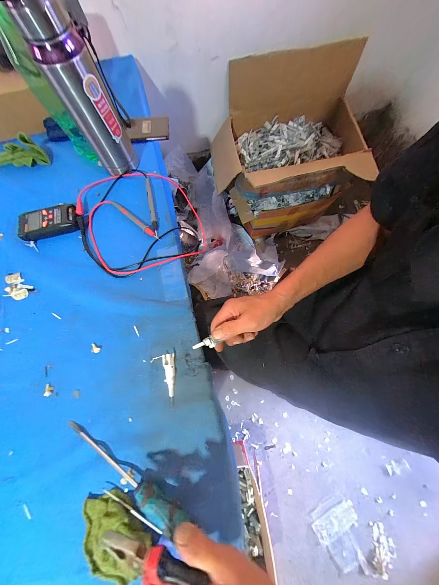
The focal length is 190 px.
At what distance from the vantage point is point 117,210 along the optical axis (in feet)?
1.38

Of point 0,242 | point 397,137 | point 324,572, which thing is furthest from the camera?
point 397,137

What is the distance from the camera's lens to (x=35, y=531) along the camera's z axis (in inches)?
11.05

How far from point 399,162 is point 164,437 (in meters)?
0.52

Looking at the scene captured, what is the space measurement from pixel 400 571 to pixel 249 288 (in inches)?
48.61

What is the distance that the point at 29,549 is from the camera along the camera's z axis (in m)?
0.28

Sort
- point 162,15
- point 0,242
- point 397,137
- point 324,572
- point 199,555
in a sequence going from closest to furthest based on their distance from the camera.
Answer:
point 199,555 < point 0,242 < point 162,15 < point 324,572 < point 397,137

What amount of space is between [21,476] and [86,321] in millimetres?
244

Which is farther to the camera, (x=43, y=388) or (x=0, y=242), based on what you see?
(x=0, y=242)

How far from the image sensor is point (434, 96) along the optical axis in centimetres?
79.2

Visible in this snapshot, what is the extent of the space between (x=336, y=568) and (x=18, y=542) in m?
1.10

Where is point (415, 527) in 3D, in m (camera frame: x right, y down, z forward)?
(0.765, 0.918, 0.756)

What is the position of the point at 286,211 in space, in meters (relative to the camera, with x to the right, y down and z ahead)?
(0.293, -0.356, 0.847)

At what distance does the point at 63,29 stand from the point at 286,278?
474 millimetres

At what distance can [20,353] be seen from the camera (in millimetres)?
349

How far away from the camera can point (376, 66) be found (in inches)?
30.89

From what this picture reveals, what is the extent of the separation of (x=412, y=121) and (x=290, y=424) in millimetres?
1456

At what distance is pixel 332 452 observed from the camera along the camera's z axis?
2.722ft

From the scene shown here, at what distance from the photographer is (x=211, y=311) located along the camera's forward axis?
42.9cm

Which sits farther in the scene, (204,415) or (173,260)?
(173,260)

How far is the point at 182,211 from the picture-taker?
0.94m

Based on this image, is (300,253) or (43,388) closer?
(43,388)

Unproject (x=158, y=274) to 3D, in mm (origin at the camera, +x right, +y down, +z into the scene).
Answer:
(-119, -35, 377)
